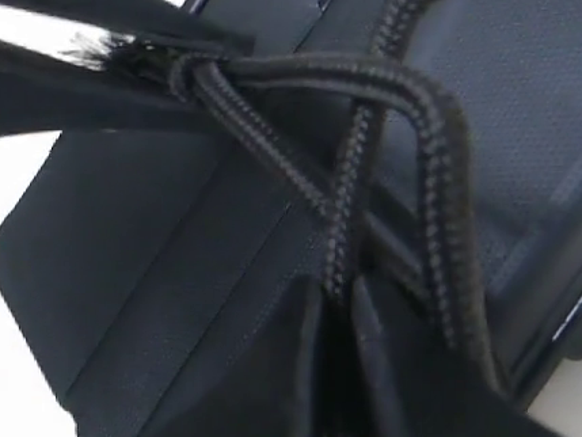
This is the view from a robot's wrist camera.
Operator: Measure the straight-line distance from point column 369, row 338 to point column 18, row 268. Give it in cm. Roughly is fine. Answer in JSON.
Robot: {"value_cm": 23}
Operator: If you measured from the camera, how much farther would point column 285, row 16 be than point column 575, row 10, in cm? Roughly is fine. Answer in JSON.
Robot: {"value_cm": 7}
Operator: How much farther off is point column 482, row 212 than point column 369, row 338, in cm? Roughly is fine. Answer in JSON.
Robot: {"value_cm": 8}
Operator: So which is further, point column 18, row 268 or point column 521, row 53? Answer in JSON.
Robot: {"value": "point column 18, row 268"}
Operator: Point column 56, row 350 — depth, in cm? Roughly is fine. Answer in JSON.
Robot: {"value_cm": 25}
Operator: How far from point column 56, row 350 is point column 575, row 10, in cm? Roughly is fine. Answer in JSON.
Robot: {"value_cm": 21}
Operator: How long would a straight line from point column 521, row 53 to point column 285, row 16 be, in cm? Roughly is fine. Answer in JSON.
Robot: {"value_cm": 9}
